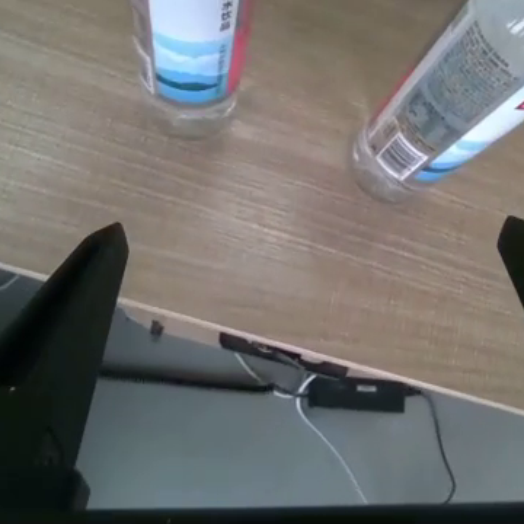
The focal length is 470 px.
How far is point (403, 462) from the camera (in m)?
1.006
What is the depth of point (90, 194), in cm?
28.8
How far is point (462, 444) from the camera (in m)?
1.049
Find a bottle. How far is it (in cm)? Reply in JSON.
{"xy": [189, 31], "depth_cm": 20.0}
